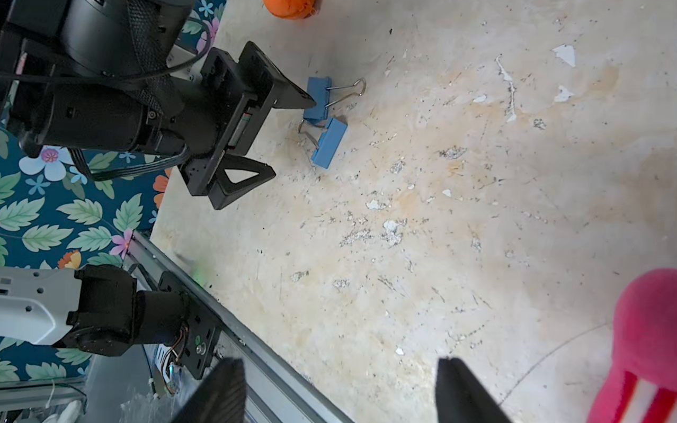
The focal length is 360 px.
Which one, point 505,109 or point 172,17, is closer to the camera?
point 172,17

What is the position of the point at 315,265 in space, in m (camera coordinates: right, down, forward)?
(-0.022, 0.049, 0.365)

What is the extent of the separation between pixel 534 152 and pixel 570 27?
8.8 centimetres

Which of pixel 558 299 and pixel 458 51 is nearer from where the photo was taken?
pixel 558 299

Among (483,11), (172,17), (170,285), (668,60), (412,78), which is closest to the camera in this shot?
(172,17)

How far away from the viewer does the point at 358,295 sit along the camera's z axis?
32.3cm

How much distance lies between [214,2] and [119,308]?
656 millimetres

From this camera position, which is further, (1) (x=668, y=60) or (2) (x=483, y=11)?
(2) (x=483, y=11)

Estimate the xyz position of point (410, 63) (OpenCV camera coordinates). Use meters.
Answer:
(0.070, -0.134, 0.331)

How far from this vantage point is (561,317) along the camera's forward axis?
221 millimetres

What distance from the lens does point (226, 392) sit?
0.09 metres

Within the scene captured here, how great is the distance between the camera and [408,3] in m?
0.35

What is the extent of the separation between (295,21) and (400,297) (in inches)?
15.15

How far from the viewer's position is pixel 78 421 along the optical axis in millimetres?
708

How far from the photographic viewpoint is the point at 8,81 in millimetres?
161

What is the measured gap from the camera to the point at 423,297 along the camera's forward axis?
0.28m

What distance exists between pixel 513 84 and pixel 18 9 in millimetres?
299

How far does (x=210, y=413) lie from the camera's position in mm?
83

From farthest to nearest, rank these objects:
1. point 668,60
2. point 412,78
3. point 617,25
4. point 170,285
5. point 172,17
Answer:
1. point 170,285
2. point 412,78
3. point 617,25
4. point 668,60
5. point 172,17

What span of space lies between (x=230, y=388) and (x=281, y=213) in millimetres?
332

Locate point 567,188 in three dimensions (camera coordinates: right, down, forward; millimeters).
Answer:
(146, -15, 229)

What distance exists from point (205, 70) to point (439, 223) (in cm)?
21.3

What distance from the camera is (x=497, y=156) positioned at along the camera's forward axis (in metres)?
0.26
